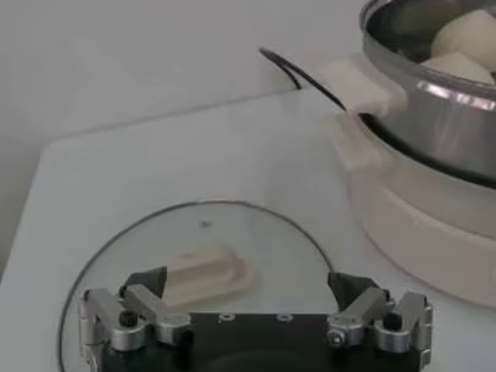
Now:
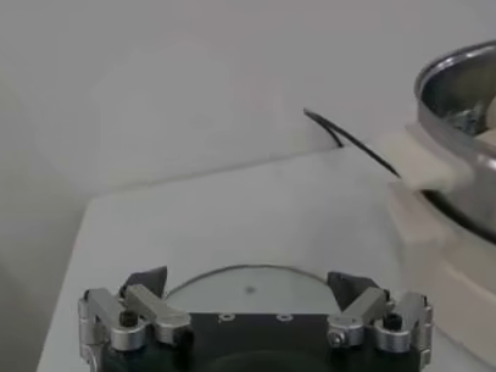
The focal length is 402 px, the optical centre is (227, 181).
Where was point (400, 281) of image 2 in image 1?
[347, 212]
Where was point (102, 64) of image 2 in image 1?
out of view
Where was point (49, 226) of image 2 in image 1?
[1, 174]
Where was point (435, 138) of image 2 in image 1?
[377, 65]
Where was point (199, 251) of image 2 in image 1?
[155, 192]
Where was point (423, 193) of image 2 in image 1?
[362, 119]
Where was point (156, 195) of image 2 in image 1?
[111, 140]
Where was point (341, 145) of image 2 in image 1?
[299, 87]
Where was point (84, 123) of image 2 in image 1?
[31, 64]
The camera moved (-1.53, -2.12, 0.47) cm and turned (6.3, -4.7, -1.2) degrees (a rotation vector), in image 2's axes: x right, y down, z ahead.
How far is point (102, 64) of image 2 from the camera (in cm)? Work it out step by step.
In image 1: out of view, so can't triangulate
Depth ≈ 57.1 cm
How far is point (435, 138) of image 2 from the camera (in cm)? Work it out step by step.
In image 1: (377, 65)
Lens distortion: small
With the camera's turn undone = (377, 65) rotated by (-6.3, 4.7, 1.2) degrees = (413, 112)
Disparity in y = 112 − 138 = -26 px
Pixels from centre = 112 − 181 = -69 px
Depth = (focal length × move down − pixels from centre × move ahead) ÷ disparity = (402 × (-2.12) − (-69) × 0.47) ÷ (-26) = (-852.24 − (-32.43)) ÷ (-26) = -819.81 ÷ (-26) = 31.5 cm
